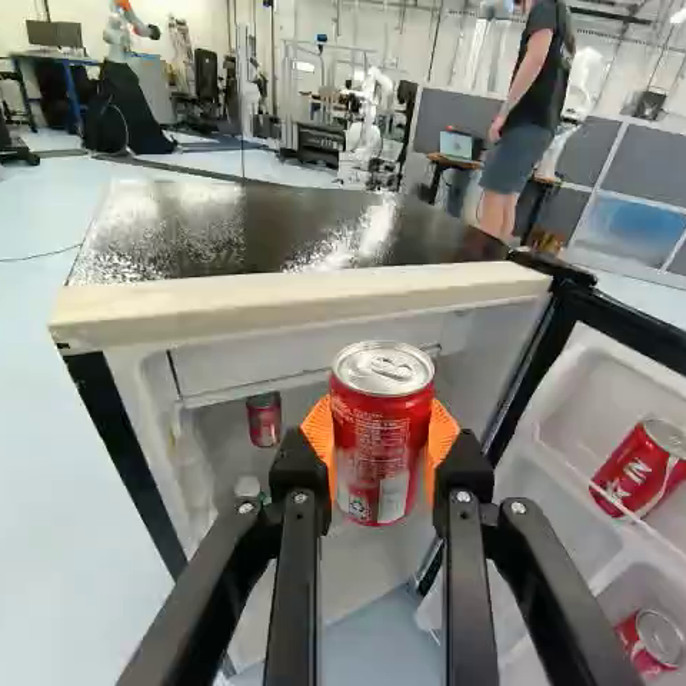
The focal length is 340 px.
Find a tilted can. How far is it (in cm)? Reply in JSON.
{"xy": [649, 468], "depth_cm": 30.9}
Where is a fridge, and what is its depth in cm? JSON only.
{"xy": [302, 303], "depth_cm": 26.5}
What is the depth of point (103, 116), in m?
4.021
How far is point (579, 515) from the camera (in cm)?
40.7
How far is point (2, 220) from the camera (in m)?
2.220
